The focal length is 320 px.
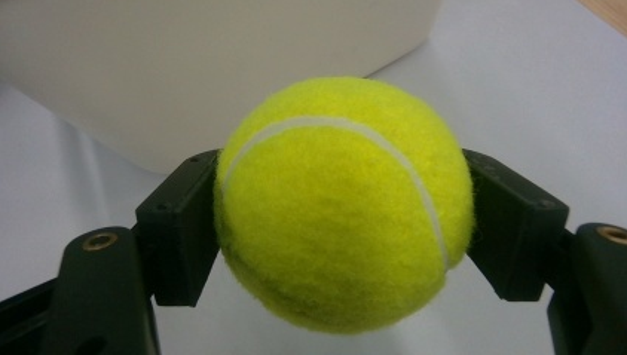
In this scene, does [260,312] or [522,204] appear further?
[260,312]

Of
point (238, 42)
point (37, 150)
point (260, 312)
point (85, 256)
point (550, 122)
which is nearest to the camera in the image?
point (85, 256)

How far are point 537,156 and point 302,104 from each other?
20.5 cm

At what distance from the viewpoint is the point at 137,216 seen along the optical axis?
69mm

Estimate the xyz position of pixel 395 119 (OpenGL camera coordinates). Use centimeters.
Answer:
(1.9, 1.3, -7.3)

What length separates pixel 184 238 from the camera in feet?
0.230

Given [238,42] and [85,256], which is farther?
[238,42]

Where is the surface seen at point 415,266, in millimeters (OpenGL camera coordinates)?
(22, -19, -70)

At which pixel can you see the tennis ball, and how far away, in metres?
(343, 202), 0.068 metres

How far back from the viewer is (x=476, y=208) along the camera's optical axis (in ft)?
0.289

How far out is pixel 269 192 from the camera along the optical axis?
7.2 cm

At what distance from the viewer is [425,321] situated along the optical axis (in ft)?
0.593

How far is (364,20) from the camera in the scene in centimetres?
18.0

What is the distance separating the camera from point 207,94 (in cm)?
16.5

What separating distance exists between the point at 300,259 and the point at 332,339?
0.133 metres

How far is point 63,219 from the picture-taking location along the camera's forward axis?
0.735 ft

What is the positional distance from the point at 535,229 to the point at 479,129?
0.174 meters

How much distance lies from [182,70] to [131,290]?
113mm
